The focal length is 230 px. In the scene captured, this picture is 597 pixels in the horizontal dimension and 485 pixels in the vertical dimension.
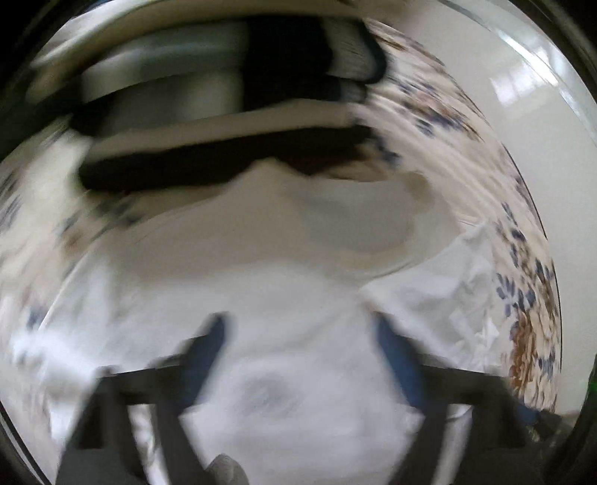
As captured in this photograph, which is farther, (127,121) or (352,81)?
(352,81)

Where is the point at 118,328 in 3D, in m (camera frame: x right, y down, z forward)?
(-0.145, 0.060, 0.132)

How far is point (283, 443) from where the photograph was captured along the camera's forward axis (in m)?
0.13

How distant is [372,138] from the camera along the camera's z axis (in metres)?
0.23

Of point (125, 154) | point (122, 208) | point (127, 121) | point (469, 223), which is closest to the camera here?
point (127, 121)

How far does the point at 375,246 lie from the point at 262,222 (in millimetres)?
101

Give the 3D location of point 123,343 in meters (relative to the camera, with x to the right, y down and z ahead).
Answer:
(-0.139, 0.071, 0.129)

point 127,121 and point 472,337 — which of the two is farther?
point 472,337

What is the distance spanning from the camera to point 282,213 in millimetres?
188

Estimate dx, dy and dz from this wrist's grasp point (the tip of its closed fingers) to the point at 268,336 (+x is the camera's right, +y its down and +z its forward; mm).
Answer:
(-23, 27, 30)

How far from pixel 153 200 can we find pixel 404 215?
243mm

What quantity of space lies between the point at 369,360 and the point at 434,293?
0.312ft

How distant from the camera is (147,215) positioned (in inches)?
6.58

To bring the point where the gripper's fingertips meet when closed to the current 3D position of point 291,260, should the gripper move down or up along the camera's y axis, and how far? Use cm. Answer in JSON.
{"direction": "up", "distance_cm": 2.9}

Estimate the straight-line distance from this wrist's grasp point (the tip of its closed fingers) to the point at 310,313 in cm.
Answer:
4.4

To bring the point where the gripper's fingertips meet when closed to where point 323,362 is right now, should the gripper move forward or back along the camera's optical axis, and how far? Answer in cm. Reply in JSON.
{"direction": "forward", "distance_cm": 3.0}

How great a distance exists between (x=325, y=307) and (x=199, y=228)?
0.12 metres

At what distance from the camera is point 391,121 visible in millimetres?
251

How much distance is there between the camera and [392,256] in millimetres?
199

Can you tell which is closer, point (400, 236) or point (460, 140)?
point (400, 236)

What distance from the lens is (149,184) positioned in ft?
0.55

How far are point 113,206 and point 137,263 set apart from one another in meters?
0.07

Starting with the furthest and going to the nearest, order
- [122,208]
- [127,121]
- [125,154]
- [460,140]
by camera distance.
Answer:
[460,140], [122,208], [125,154], [127,121]

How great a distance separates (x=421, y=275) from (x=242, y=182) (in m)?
0.19

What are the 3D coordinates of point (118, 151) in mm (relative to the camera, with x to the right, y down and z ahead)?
(-146, -82, 126)

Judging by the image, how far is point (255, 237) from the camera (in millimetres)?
180

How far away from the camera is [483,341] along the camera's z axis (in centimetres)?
19.0
